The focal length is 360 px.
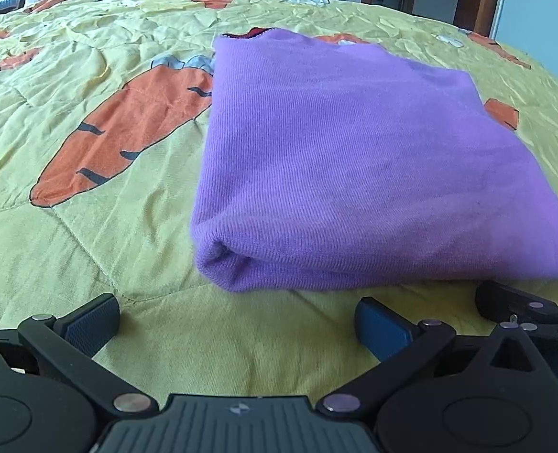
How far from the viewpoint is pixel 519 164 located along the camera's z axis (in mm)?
209

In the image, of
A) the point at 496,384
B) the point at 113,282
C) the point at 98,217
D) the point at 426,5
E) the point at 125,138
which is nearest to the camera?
the point at 496,384

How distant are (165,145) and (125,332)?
0.432 ft

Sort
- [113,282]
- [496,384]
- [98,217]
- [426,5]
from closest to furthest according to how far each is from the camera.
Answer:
[496,384], [113,282], [98,217], [426,5]

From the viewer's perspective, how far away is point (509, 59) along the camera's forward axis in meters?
0.530

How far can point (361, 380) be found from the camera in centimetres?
7.2

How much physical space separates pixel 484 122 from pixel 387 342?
20.5cm

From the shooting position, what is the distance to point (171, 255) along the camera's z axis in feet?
0.531

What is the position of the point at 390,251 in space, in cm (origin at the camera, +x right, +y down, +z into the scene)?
(4.8, 1.1, 14.9)

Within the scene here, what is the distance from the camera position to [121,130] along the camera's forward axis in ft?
0.753

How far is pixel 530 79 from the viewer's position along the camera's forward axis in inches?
18.20

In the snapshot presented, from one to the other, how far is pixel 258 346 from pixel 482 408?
0.094m

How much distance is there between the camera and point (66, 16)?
0.477m

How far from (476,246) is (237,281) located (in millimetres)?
117

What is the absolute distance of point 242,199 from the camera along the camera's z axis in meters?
0.177

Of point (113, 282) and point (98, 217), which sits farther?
point (98, 217)

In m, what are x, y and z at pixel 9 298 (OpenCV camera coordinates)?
(-0.126, 0.036, 0.131)

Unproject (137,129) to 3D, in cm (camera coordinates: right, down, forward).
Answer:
(-9.9, -6.9, 23.2)

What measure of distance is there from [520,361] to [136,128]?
9.92 inches

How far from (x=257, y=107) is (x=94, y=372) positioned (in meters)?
0.179

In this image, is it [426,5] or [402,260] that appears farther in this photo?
[426,5]

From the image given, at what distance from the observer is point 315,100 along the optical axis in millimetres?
222
